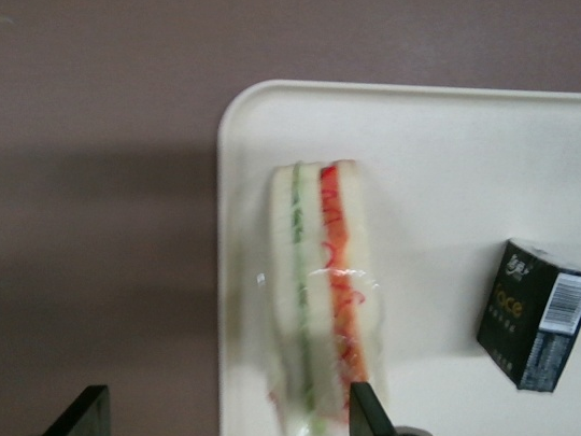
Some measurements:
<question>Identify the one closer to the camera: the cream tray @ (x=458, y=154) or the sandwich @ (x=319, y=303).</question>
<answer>The sandwich.</answer>
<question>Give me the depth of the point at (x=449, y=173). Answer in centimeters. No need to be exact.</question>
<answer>About 26 cm from the camera.</answer>
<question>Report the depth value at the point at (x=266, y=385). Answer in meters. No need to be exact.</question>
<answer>0.29 m.</answer>
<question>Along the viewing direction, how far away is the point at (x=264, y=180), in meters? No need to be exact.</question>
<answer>Maybe 0.26 m.</answer>
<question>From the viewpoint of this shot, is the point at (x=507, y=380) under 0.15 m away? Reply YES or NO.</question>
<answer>NO</answer>
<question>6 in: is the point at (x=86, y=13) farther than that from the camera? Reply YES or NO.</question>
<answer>YES</answer>
